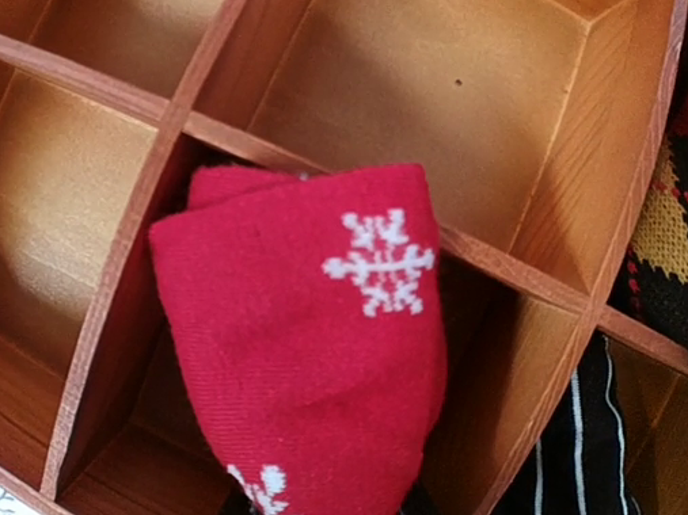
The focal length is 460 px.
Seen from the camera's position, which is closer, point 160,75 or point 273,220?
point 273,220

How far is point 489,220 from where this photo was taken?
0.122m

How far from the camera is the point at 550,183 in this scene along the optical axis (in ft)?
0.377

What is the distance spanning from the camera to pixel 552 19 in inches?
4.64

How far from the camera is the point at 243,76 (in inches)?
3.68

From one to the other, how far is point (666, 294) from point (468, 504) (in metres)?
0.064

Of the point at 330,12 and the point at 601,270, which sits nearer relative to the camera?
the point at 601,270

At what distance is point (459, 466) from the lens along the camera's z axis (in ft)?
0.326

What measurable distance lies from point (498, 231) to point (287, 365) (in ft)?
0.263

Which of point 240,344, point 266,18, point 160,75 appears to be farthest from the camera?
point 160,75

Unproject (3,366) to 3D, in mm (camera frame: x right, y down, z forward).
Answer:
(-104, 35, 113)

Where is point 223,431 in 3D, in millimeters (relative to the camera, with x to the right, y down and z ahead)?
(-17, 26, 63)

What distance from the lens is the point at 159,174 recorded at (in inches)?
2.96

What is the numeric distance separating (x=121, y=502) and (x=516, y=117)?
147mm

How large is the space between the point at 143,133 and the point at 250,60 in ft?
0.137

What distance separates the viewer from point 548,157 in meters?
0.121

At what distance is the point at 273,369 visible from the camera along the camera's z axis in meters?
0.064

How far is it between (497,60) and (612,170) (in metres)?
0.049

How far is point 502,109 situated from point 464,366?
2.82 inches

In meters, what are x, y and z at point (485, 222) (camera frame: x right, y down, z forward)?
(0.038, -0.009, 0.122)

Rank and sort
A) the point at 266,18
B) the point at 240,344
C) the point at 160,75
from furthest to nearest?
the point at 160,75 > the point at 266,18 > the point at 240,344

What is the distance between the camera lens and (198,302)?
0.064 metres

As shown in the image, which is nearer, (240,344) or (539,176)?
(240,344)
